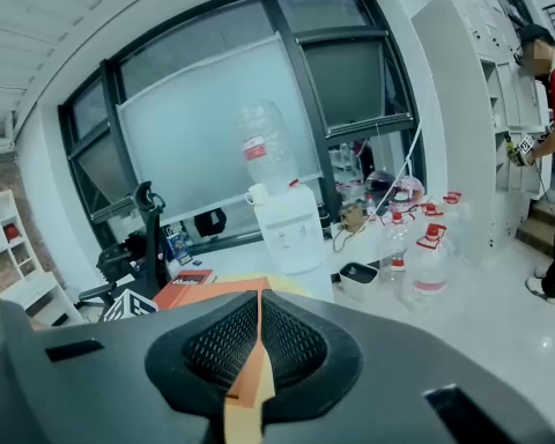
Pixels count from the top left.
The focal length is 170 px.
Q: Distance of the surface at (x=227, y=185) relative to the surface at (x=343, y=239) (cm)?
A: 100 centimeters.
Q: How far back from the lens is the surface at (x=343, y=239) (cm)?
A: 122 centimeters.
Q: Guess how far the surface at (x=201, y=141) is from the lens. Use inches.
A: 49 inches.
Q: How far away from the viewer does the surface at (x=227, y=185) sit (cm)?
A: 139 centimeters.
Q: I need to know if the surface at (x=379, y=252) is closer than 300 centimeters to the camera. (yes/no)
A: Yes.
